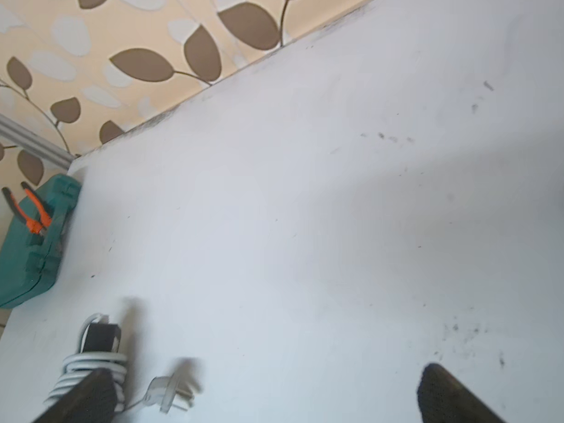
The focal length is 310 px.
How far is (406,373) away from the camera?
235mm

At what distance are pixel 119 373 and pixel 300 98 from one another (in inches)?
15.52

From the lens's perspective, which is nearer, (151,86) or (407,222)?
(407,222)

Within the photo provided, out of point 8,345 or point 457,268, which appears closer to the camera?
point 457,268

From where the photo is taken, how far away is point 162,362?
352 millimetres

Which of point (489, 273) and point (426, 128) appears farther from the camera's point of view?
point (426, 128)

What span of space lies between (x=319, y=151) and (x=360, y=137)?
48 millimetres

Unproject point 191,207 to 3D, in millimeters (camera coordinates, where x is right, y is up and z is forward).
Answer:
(-132, 6, 440)

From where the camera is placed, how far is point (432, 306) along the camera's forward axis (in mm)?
245

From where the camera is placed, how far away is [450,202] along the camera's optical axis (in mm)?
270

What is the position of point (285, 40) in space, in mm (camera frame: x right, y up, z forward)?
(3, 257, 502)

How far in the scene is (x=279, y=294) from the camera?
1.021 feet

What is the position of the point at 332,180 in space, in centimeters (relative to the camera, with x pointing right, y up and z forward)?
(5.3, 3.1, 33.7)

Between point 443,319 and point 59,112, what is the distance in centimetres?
76.6

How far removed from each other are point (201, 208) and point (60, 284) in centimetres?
34.1

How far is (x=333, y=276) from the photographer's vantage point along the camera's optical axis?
0.960 feet

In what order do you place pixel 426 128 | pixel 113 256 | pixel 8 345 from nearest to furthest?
pixel 426 128
pixel 113 256
pixel 8 345

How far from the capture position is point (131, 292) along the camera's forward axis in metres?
0.43

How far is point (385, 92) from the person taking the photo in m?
0.35

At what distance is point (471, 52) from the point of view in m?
0.32

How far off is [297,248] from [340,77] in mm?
213

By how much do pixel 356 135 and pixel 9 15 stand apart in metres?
0.58

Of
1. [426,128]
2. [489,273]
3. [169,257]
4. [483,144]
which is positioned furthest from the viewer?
[169,257]
